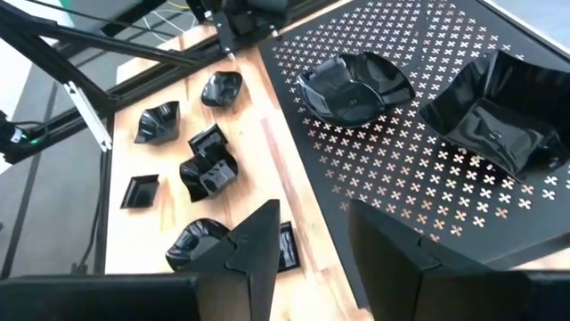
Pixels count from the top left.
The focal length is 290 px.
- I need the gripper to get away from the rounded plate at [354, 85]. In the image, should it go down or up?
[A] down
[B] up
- A
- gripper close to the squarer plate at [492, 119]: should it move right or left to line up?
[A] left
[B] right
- B
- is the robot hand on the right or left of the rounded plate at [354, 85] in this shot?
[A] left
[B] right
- A
